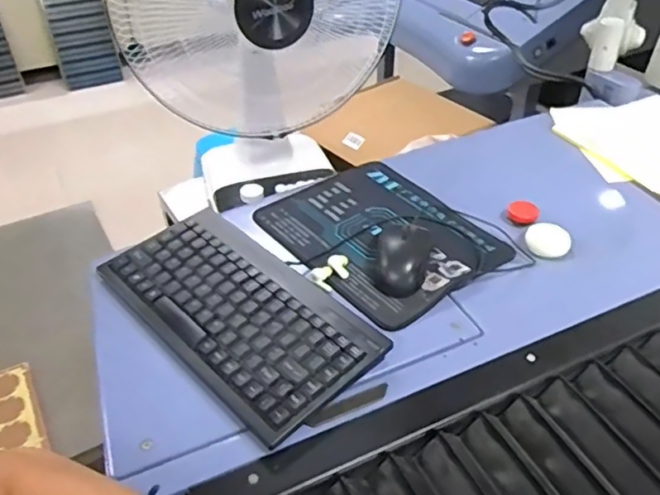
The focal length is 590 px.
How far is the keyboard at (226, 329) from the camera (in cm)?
59.0
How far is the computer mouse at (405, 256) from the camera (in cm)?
64.9
